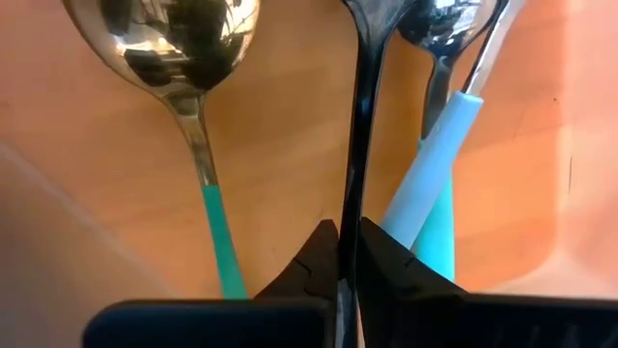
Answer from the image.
measured depth of pixel (537,200): 13.5 cm
pixel (20,300) distance from lens: 12.1 cm
depth excess of pixel (503,210) over pixel (542,65): 3.3 cm
depth of pixel (369,42): 7.4 cm
distant one of pixel (44,217), pixel (22,17): pixel (44,217)
pixel (369,42) → pixel (537,200) length: 11.3 cm
